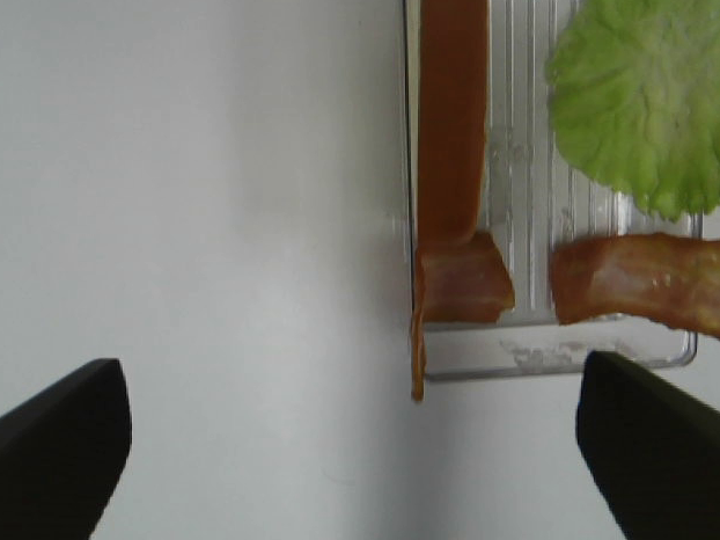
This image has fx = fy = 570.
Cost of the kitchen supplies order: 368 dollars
please estimate depth for point (292, 493)
~33.1 centimeters

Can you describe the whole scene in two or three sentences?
A clear, ridged tray sits on the right side of a plain, pale surface. It holds a frilly green lettuce leaf and several reddish-brown, bacon-like strips, one of which hangs over the tray's edge. Two dark gripper fingers reach in from the lower left and lower right, and the left side of the surface is empty.

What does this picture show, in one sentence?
It shows a clear tray holding a green lettuce leaf and reddish-brown strips that look like bacon, with two dark gripper fingers at the bottom corners.

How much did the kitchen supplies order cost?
368 dollars

Camera-wise, point (645, 27) or the bacon at (465, 292), which is closer?
Point (645, 27)

What's the z-distance of the lettuce at (645, 97) from the camera?
~27.1 centimeters

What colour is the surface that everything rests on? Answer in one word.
White

which one closer to camera, point (274, 308) or point (638, 489)?
Point (638, 489)

